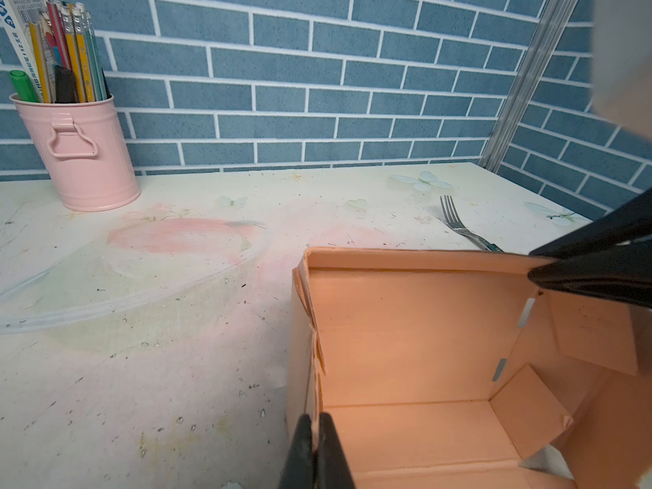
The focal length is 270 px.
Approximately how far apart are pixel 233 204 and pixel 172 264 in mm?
144

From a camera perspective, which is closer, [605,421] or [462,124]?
[605,421]

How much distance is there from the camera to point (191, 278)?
275 mm

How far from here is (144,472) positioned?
0.471 ft

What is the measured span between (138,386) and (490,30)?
0.775 metres

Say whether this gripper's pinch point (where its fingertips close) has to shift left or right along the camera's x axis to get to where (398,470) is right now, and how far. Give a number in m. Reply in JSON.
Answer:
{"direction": "right", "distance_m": 0.049}

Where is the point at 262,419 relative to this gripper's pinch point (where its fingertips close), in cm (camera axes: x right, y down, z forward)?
(-3.7, 5.2, 8.5)

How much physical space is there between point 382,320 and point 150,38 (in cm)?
47.7

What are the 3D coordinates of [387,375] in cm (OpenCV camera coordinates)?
(4.0, 8.1, 17.6)

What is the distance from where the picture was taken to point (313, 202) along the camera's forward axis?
17.46 inches

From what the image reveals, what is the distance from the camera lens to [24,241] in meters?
0.293

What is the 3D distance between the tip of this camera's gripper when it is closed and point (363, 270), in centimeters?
7.6

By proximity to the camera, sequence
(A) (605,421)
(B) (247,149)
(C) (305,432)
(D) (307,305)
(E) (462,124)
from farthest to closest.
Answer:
(E) (462,124), (B) (247,149), (A) (605,421), (D) (307,305), (C) (305,432)

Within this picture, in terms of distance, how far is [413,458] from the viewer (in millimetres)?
164

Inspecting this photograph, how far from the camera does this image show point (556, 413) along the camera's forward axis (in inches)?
6.16

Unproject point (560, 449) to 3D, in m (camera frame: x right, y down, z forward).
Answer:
(0.138, 0.113, 0.160)

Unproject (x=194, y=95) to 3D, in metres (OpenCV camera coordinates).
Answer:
(-0.210, -0.218, 0.444)

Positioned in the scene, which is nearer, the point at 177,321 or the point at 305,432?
the point at 305,432

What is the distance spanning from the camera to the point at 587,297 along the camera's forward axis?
12.6cm

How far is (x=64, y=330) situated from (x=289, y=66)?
45.6 centimetres

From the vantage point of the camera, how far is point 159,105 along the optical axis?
0.432 m

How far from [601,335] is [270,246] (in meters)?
0.288

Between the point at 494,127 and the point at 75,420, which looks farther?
the point at 494,127

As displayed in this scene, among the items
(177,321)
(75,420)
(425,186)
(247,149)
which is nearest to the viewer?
(75,420)

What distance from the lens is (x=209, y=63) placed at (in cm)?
43.3

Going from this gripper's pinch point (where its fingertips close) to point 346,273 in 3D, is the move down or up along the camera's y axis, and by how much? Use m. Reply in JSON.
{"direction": "up", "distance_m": 0.043}

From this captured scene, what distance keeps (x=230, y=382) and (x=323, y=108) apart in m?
0.478
